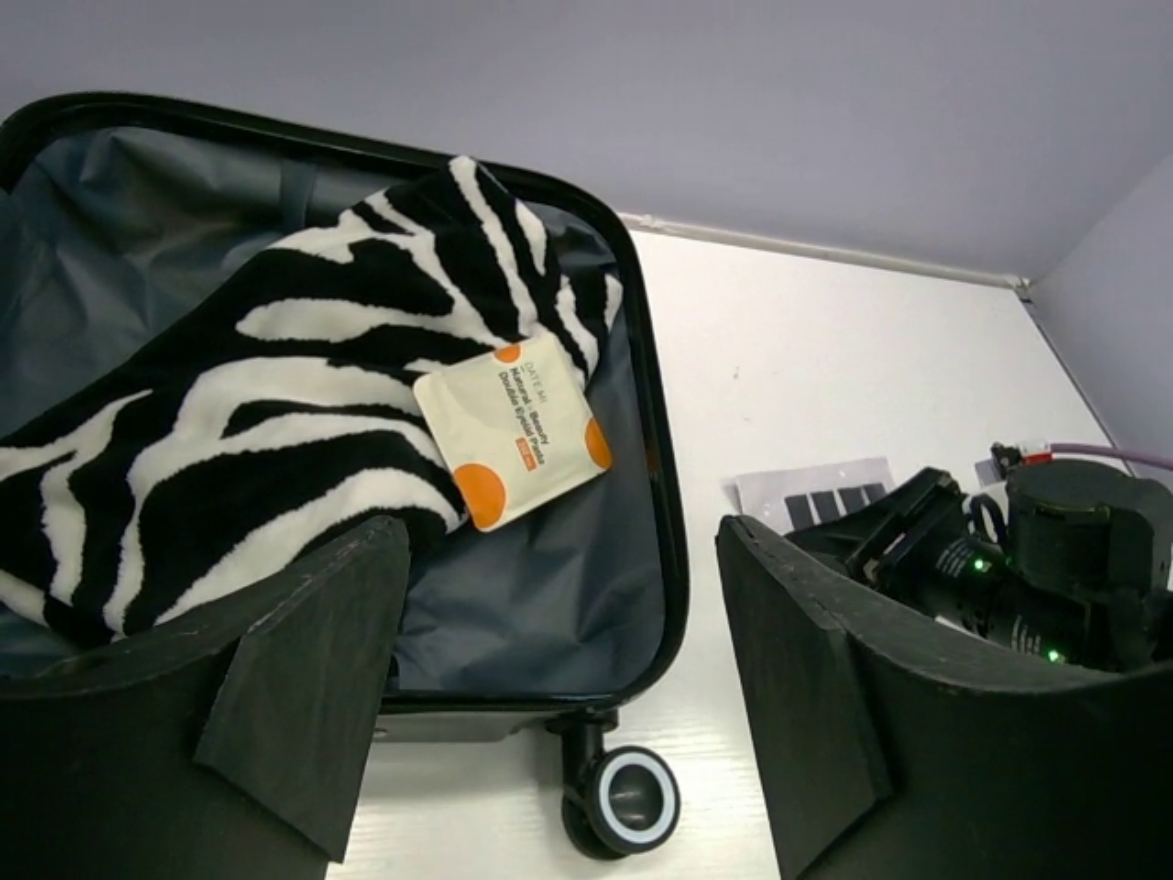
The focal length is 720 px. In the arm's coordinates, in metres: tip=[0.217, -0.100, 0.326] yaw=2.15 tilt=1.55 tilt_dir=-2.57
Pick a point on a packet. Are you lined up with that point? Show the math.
Packet: at (515, 429)
Going straight down, the gripper lands at: (429, 818)
Offset right in the picture: about 0.017 m
Offset up in the picture: about 0.201 m
Picture right, in the arm's axes = (cos(yaw), sin(yaw)) = (cos(2.15), sin(2.15)) = (-0.547, 0.837)
Picture up, in the arm's axes = (-sin(yaw), cos(yaw)) = (-0.837, -0.547)
Move = offset right * picture right + offset up * picture up = 0.017 * (-0.547, 0.837) + 0.201 * (-0.837, -0.547) = (-0.178, -0.096) m
Goal = tip + move = (0.217, -0.100) + (-0.178, -0.096) = (0.039, -0.196) m
Length of the move = sqrt((-0.178)^2 + (-0.096)^2) = 0.202 m
Lined up (within 0.02 m)? 0.202 >= 0.02, so no
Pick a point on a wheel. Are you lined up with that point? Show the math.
Wheel: at (633, 796)
Going straight down, the gripper lands at: (429, 818)
Offset right in the picture: about 0.104 m
Offset up in the picture: about 0.009 m
Picture right, in the arm's axes = (cos(yaw), sin(yaw)) = (cos(2.15), sin(2.15)) = (-0.547, 0.837)
Picture up, in the arm's axes = (-sin(yaw), cos(yaw)) = (-0.837, -0.547)
Move = offset right * picture right + offset up * picture up = 0.104 * (-0.547, 0.837) + 0.009 * (-0.837, -0.547) = (-0.064, 0.082) m
Goal = tip + move = (0.217, -0.100) + (-0.064, 0.082) = (0.153, -0.018) m
Length of the move = sqrt((-0.064)^2 + 0.082^2) = 0.104 m
Lined up (within 0.02 m)? 0.104 >= 0.02, so no
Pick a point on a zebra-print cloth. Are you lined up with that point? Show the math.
Zebra-print cloth: at (263, 426)
Going straight down, the gripper lands at: (429, 818)
Offset right in the picture: about -0.119 m
Offset up in the picture: about 0.160 m
Picture right, in the arm's axes = (cos(yaw), sin(yaw)) = (cos(2.15), sin(2.15)) = (-0.547, 0.837)
Picture up, in the arm's axes = (-sin(yaw), cos(yaw)) = (-0.837, -0.547)
Move = offset right * picture right + offset up * picture up = -0.119 * (-0.547, 0.837) + 0.160 * (-0.837, -0.547) = (-0.069, -0.187) m
Goal = tip + move = (0.217, -0.100) + (-0.069, -0.187) = (0.148, -0.287) m
Length of the move = sqrt((-0.069)^2 + (-0.187)^2) = 0.199 m
Lined up (within 0.02 m)? 0.199 >= 0.02, so no
